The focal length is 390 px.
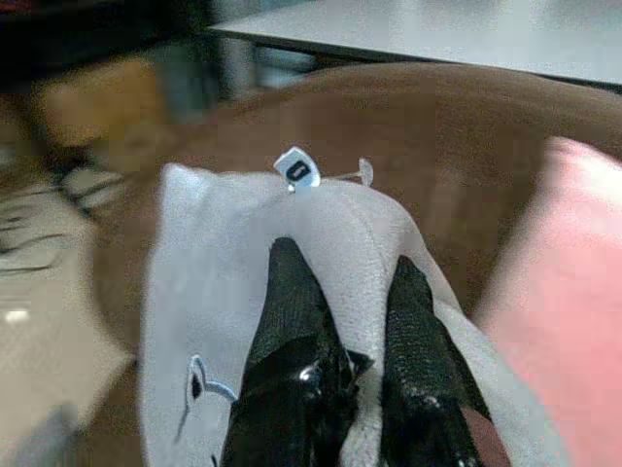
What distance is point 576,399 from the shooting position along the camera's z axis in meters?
0.307

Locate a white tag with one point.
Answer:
(297, 168)

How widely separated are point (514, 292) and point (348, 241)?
37.2cm

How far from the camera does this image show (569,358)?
12.47 inches

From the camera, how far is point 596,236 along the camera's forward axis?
32.5 centimetres

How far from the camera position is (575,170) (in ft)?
1.217

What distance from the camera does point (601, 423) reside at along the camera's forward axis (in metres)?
0.290

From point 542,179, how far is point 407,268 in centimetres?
46.6

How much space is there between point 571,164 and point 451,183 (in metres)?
0.147

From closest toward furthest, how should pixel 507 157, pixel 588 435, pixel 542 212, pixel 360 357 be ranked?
pixel 360 357
pixel 588 435
pixel 542 212
pixel 507 157

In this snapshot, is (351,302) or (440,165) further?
(440,165)

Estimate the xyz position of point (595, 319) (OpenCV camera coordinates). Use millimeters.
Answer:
(220, 68, 306)

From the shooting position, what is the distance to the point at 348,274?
67mm

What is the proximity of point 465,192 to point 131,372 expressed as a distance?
559 millimetres

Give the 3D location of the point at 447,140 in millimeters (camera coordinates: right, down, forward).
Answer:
(175, -116, 506)

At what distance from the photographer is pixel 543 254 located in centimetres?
36.3

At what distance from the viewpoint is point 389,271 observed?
6.7cm

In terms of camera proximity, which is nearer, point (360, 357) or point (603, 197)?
point (360, 357)
